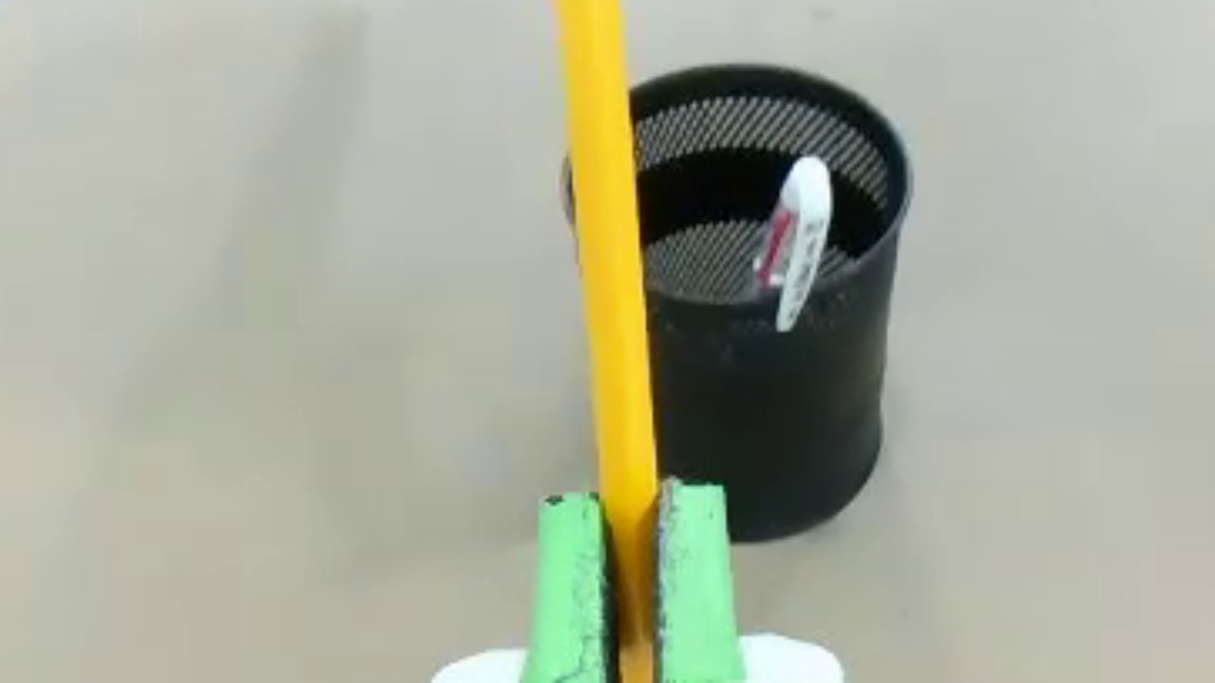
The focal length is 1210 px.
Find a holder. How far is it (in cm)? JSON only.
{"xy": [741, 346], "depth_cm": 26.1}
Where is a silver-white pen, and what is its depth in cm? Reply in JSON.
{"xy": [798, 239], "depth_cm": 22.2}
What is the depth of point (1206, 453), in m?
0.324
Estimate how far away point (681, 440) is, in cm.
29.7
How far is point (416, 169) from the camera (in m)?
0.433
